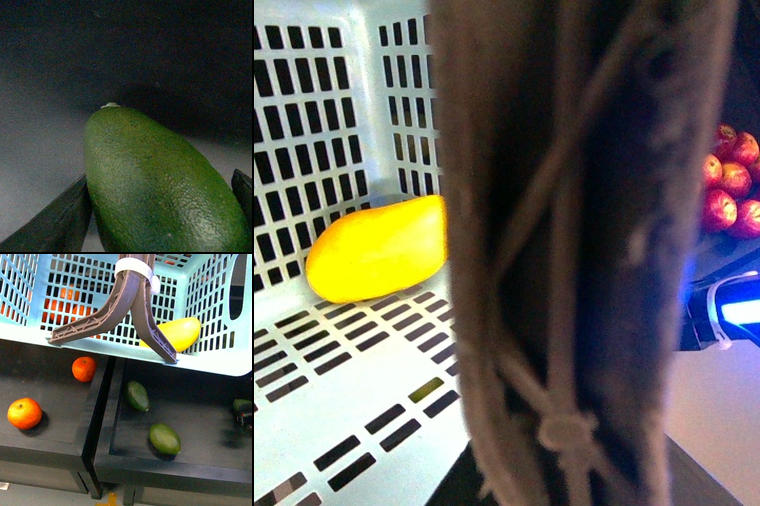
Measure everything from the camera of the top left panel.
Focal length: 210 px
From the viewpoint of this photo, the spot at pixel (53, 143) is 0.118 metres away.
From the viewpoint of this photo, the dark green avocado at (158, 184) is 0.066 metres away.
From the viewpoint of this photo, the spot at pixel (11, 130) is 0.122 metres away.
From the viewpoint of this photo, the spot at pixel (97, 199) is 0.076 metres away.
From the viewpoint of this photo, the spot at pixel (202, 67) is 0.124 metres away.
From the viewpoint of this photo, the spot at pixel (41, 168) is 0.117 metres away.
